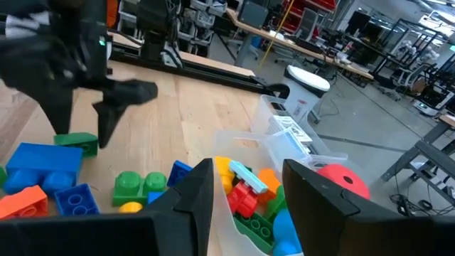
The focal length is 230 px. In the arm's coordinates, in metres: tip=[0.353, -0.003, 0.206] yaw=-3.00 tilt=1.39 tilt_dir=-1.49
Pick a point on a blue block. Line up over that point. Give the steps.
Blue block: pixel (75, 200)
Going straight down, the gripper lands: below the picture
Error right in the picture ≈ -0.129 m
Error up in the picture ≈ 0.086 m
Picture right, in the arm's axes = (cos(yaw), sin(yaw)) = (cos(-3.00), sin(-3.00)) = (-0.990, -0.141)
Picture up, in the arm's axes = (-sin(yaw), cos(yaw)) = (0.141, -0.990)
Move = error right × picture right + error up × picture up = -0.129 × (-0.990, -0.141) + 0.086 × (0.141, -0.990) = (0.140, -0.067) m
Goal = tip + move = (0.353, -0.003) + (0.140, -0.067) = (0.493, -0.070) m
Distance to move = √(0.140² + (-0.067)²) = 0.155 m
Already lined up (within 0.02 m)? 0.155 ≥ 0.02, so no
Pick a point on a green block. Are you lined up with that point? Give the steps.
Green block: pixel (78, 139)
Going straight down, the gripper lands: below the picture
Error right in the picture ≈ -0.168 m
Error up in the picture ≈ 0.165 m
Picture right, in the arm's axes = (cos(yaw), sin(yaw)) = (cos(-3.00), sin(-3.00)) = (-0.990, -0.141)
Picture up, in the arm's axes = (-sin(yaw), cos(yaw)) = (0.141, -0.990)
Move = error right × picture right + error up × picture up = -0.168 × (-0.990, -0.141) + 0.165 × (0.141, -0.990) = (0.190, -0.140) m
Goal = tip + move = (0.353, -0.003) + (0.190, -0.140) = (0.543, -0.143) m
Distance to move = √(0.190² + (-0.140)²) = 0.236 m
Lined up (within 0.02 m)? 0.236 ≥ 0.02, so no
